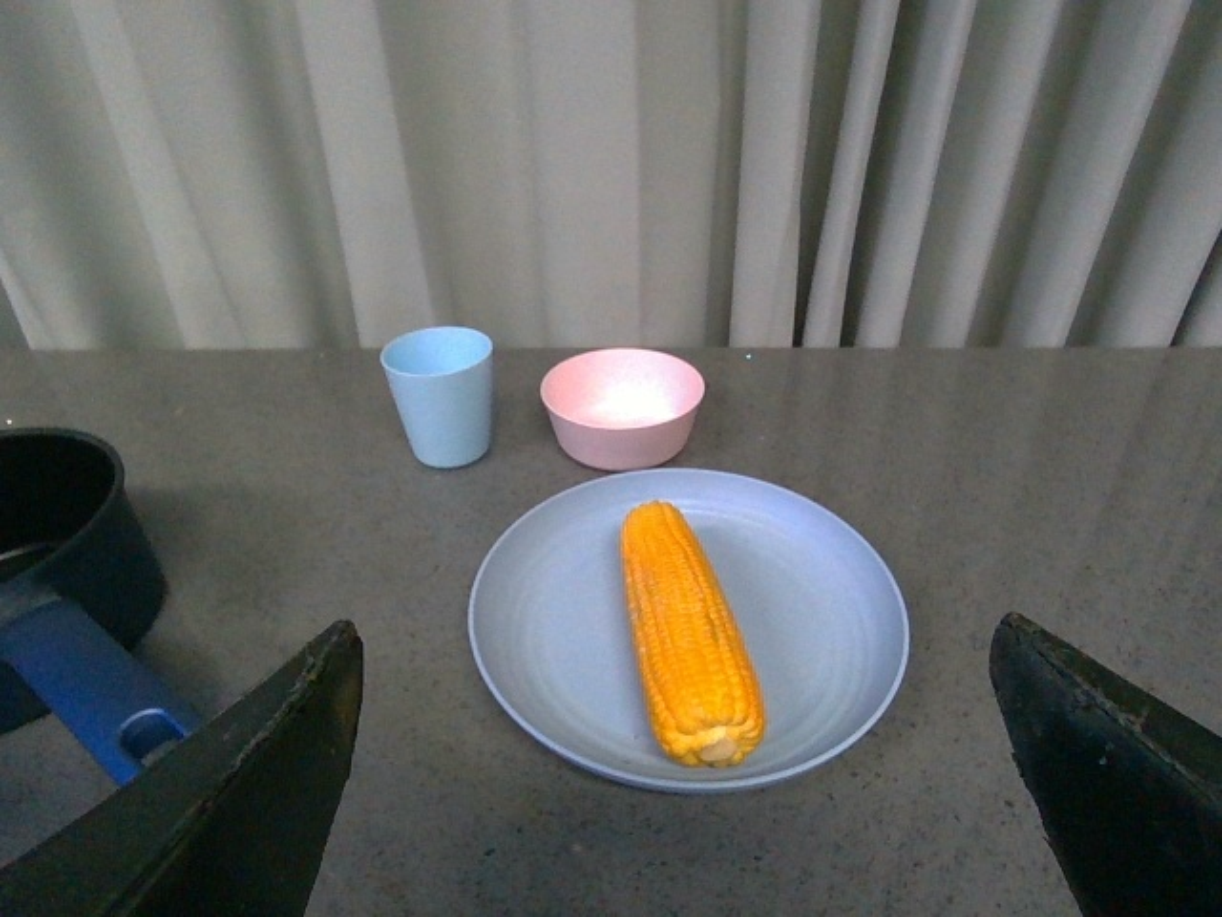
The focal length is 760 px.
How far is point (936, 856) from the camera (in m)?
0.307
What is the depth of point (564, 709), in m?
0.360
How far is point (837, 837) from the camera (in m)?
0.314
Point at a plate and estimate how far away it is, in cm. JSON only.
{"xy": [812, 593], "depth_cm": 42.1}
